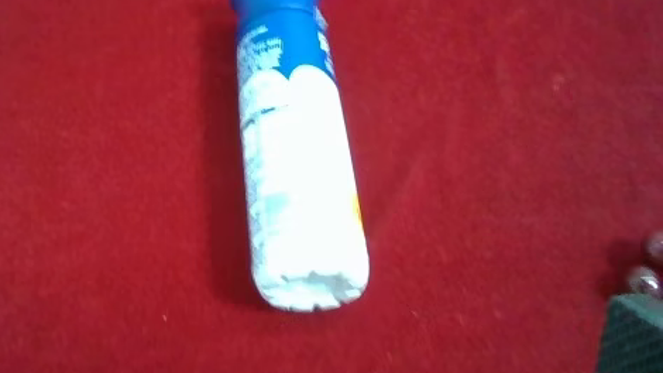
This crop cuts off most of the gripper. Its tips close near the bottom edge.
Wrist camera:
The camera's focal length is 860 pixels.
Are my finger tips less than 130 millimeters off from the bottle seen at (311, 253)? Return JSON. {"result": false}
